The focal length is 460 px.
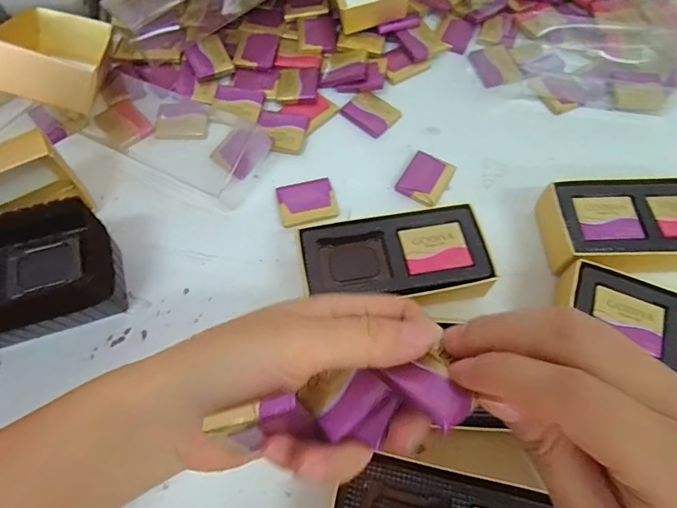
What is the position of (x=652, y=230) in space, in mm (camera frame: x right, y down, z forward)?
(197, -15, 285)

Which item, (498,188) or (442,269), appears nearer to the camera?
(442,269)

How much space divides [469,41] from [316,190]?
0.20 metres

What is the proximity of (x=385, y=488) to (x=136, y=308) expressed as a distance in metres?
0.18

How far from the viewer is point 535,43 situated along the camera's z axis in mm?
397

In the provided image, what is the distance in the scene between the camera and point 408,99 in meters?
0.37

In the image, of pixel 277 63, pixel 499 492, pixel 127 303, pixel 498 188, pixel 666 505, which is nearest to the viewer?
pixel 666 505

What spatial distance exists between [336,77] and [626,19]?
10.33 inches

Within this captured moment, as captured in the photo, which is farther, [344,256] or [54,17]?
[54,17]

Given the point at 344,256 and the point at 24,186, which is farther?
the point at 24,186

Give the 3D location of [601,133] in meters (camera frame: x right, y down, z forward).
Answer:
(0.209, -0.095, 0.361)

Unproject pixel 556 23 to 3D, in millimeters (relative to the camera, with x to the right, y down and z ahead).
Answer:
(193, -204, 401)

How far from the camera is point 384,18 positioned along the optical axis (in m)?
0.38

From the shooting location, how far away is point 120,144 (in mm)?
349

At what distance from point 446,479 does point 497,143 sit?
247 millimetres

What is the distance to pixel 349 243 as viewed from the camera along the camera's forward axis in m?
0.28

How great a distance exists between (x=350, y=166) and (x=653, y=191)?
0.674 feet

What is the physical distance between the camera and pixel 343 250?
11.10 inches

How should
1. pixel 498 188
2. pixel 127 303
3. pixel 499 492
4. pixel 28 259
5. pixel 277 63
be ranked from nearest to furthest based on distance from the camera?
pixel 499 492 < pixel 28 259 < pixel 127 303 < pixel 498 188 < pixel 277 63

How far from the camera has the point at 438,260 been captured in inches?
10.90

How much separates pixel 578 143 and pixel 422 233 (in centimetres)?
17.0

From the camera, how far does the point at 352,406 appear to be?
176 mm

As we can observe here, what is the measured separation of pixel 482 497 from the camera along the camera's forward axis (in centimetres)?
21.8
